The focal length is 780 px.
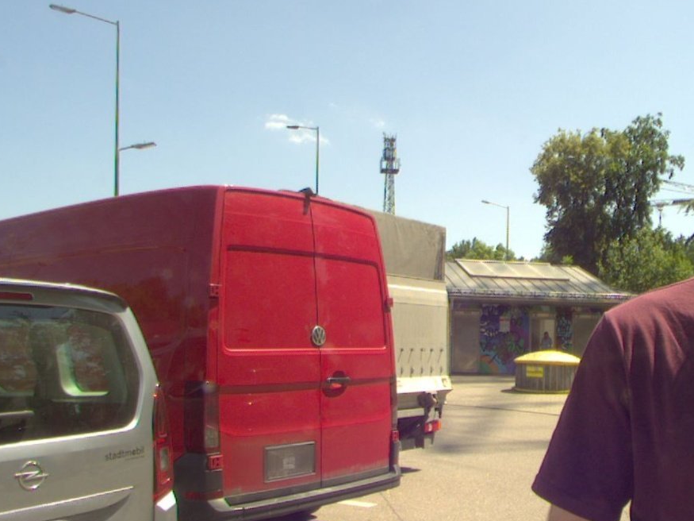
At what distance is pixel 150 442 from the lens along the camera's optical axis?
3.99 m

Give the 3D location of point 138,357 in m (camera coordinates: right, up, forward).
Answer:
(-1.08, -0.47, 3.95)

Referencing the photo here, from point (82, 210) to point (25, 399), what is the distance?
2885mm

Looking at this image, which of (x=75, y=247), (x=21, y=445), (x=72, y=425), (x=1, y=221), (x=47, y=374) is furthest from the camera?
(x=1, y=221)

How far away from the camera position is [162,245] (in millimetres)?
5431

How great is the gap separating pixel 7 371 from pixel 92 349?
38 cm

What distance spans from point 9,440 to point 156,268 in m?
2.18

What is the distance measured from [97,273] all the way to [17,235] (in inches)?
54.1

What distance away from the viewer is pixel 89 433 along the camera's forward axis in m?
3.65

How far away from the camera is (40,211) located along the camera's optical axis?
672 cm

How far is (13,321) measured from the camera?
3536mm

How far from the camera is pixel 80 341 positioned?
150 inches

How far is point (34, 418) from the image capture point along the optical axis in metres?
3.42

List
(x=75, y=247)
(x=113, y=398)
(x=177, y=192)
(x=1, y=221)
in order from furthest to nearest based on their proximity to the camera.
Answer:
(x=1, y=221) > (x=75, y=247) > (x=177, y=192) > (x=113, y=398)

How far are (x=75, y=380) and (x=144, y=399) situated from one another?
350mm

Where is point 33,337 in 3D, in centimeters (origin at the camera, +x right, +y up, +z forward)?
(-171, -41, 434)

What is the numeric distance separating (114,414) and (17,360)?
57 centimetres

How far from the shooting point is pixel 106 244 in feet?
19.3

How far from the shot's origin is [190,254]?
5230mm

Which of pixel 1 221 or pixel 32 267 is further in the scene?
pixel 1 221

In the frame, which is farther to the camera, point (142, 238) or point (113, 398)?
point (142, 238)

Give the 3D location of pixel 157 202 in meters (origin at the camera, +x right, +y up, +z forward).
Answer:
(-1.36, 0.36, 5.57)

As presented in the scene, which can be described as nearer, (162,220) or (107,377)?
(107,377)
